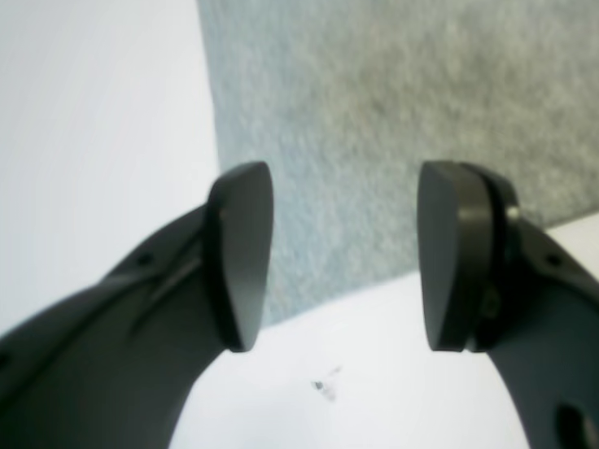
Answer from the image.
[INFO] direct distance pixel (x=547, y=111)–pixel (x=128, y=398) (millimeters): 205
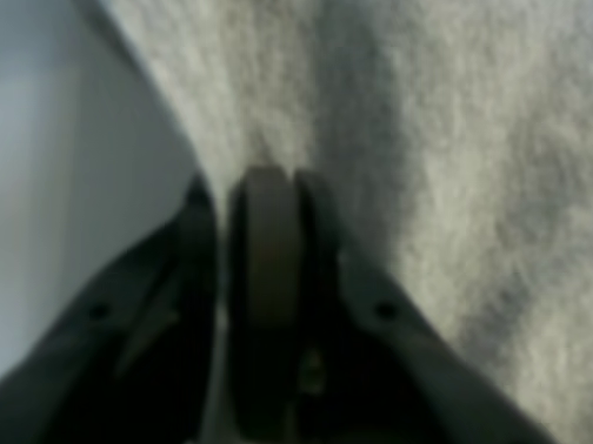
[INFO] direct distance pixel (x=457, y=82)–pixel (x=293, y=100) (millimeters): 36
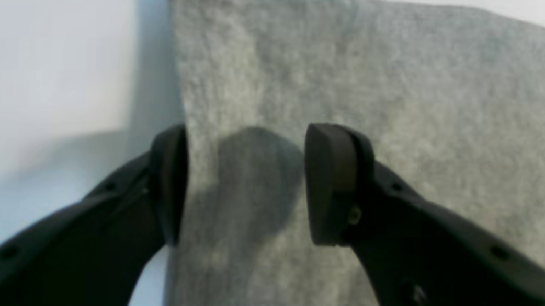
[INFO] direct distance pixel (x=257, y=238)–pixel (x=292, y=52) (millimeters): 85
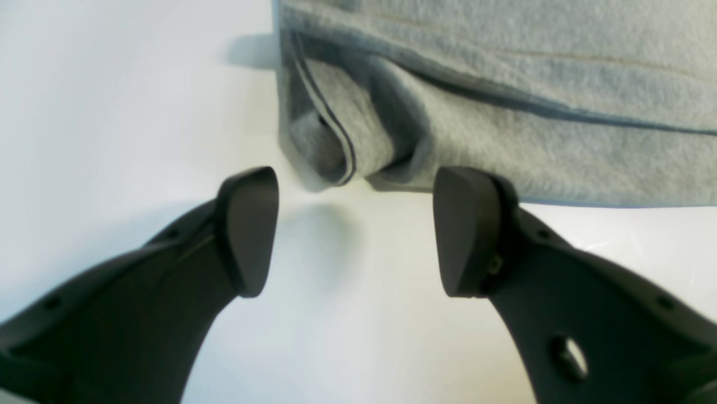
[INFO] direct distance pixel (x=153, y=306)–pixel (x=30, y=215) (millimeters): 143
